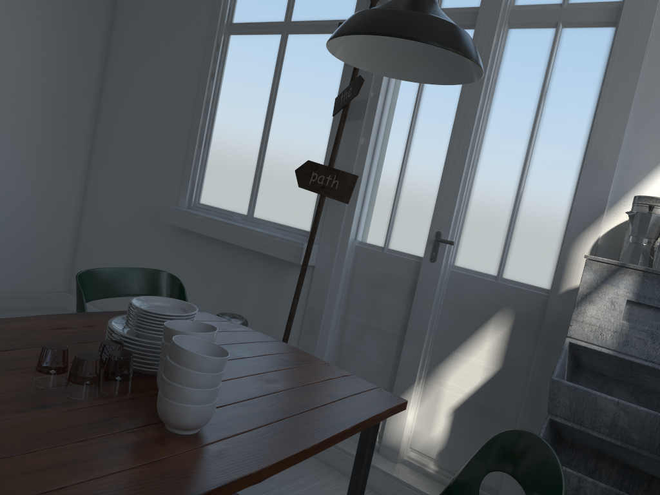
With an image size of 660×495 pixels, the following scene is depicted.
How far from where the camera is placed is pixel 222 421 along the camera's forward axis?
1.46m

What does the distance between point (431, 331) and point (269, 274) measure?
126cm

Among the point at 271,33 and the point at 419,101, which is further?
the point at 271,33

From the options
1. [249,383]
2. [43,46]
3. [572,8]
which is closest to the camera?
[249,383]

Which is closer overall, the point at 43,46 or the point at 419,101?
the point at 419,101

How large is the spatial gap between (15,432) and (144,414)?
0.30 m

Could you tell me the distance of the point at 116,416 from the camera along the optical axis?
1.37 m

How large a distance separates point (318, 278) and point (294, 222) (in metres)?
0.48

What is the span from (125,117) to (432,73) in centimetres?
337

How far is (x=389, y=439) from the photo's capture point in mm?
3292

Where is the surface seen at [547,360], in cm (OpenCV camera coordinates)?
(106, 50, 278)

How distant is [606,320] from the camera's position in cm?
206

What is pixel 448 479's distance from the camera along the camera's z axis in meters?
3.11

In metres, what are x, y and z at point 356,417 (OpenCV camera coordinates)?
(0.08, 0.47, 1.67)

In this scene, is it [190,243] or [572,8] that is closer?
[572,8]

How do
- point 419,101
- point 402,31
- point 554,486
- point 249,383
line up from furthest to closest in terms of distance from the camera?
1. point 419,101
2. point 402,31
3. point 249,383
4. point 554,486

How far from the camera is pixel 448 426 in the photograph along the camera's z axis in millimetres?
3144

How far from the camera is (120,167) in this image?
16.6 feet

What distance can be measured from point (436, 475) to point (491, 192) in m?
1.58

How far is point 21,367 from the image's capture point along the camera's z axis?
1537 millimetres

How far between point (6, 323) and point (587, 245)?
2432 mm

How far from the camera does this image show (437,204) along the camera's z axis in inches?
125

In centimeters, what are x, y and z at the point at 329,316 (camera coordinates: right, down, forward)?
(-1, 37, 361)
